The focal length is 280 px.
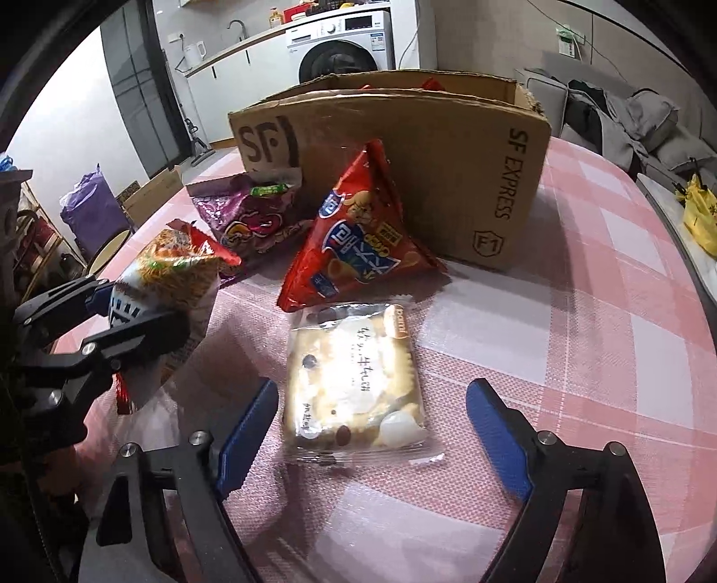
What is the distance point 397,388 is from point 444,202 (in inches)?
4.72

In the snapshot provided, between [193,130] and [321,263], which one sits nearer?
[321,263]

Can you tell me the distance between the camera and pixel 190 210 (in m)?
0.330

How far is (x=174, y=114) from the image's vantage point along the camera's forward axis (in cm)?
176.1

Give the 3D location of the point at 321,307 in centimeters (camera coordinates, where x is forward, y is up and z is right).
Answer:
(16.9, 0.1, -3.0)

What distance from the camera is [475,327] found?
0.169 m

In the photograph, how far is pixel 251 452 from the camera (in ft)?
0.267

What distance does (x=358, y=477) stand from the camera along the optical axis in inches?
4.86

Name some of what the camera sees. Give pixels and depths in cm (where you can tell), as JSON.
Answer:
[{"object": "clear-wrapped biscuit packet", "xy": [354, 381]}, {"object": "red pyramid-shaped snack bag", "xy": [359, 233], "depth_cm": 15.3}, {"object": "cardboard SF Express box", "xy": [448, 171], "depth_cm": 14.7}, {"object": "purple snack bag", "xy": [247, 215], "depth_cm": 18.8}]

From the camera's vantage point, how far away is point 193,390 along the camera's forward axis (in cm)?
16.0

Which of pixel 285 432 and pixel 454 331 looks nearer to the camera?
pixel 285 432

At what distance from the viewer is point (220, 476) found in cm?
5.8

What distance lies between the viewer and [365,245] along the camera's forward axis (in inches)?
6.19

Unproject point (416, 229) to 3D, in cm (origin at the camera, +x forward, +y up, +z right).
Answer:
(19.6, 5.9, 3.4)

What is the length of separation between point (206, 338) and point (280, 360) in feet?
0.236

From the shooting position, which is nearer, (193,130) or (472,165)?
(472,165)

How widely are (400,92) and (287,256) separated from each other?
0.512 feet

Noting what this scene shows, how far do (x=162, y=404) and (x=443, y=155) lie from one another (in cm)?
25.5
